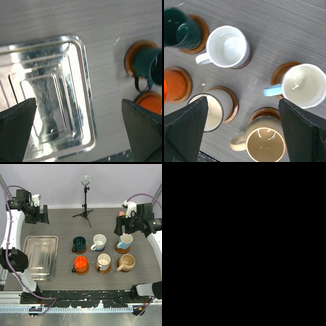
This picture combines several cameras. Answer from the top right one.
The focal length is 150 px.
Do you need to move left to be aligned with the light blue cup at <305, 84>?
No
